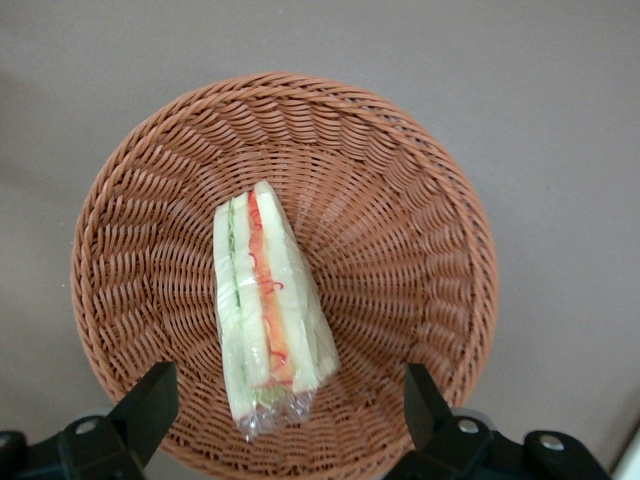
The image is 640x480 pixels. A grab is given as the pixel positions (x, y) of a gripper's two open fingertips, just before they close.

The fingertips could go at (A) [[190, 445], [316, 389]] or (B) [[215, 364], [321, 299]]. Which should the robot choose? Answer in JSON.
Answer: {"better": "B", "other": "finger_hits_object"}

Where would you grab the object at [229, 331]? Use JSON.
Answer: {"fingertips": [[200, 354], [333, 302]]}

